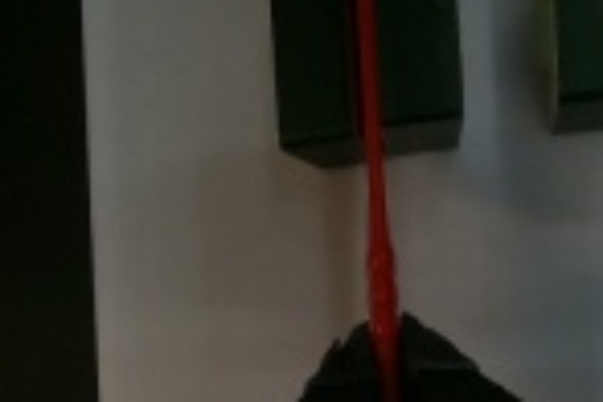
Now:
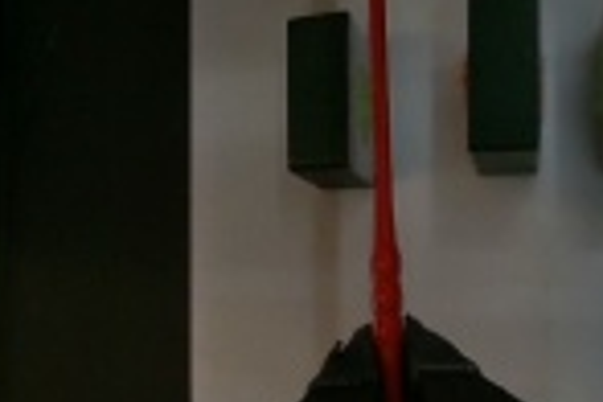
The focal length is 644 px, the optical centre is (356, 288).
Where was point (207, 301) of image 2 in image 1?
[110, 286]
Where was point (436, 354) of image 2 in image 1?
on the gripper
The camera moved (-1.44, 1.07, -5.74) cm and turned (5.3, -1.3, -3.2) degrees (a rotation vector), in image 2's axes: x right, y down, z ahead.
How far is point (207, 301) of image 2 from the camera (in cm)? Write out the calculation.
In image 1: (110, 286)
Lens distortion: small
Without the rotation = (110, 286) rotated by (-5.3, 1.3, 3.2) degrees = (125, 332)
Parallax in x = 125 - 207 = -82 px
Pixels from centre = 125 - 356 = -231 px
Depth = (focal length * move right - pixels from centre * move ahead) / parallax = (644 * (-1.44) - (-231) * (-5.74)) / (-82) = (-927.36 - 1325.94) / (-82) = -2253.3 / (-82) = 27.5 cm
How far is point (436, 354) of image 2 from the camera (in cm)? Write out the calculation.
In image 1: it moves with the camera, so can't triangulate
Depth: about 11.7 cm
